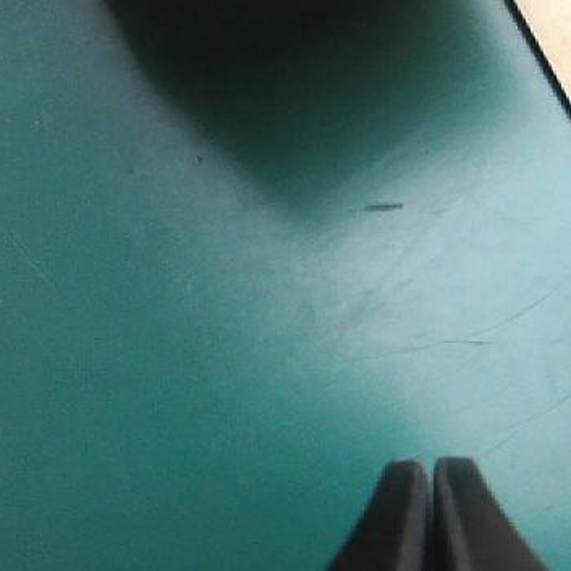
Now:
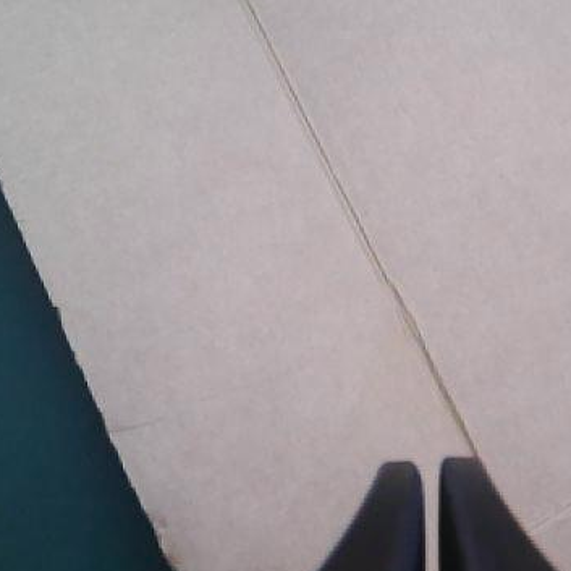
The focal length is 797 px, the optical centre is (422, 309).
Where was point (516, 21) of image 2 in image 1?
out of view
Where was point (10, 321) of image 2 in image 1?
out of view
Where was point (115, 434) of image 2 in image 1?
out of view
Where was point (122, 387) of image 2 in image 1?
out of view
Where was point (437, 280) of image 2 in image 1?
out of view
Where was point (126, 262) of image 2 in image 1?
out of view
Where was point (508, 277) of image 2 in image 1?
out of view
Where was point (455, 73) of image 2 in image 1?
out of view
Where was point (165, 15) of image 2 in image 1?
out of view
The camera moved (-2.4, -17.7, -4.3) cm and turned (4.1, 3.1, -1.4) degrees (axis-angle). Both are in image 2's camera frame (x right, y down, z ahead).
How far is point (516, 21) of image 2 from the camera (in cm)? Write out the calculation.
Same point in image 1: out of view, so can't triangulate
Estimated depth ≈ 31.1 cm
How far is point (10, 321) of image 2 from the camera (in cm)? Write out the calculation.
Same point in image 1: out of view, so can't triangulate
Estimated depth ≈ 25.7 cm
